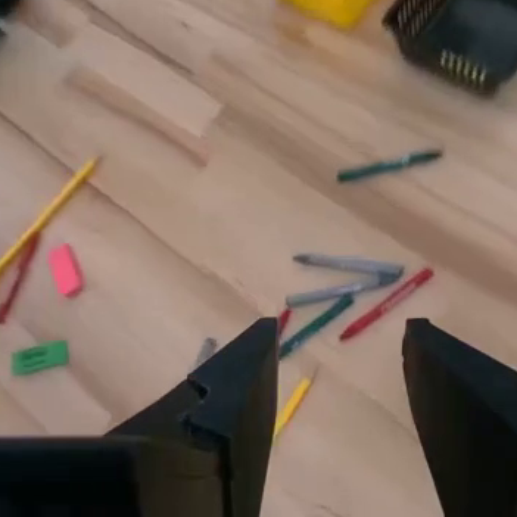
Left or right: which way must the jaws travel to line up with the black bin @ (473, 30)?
right
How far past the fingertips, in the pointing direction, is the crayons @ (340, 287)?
24.8cm
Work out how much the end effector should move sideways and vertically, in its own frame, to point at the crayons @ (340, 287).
right by 2.1cm, down by 10.0cm
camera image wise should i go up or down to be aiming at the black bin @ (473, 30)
up
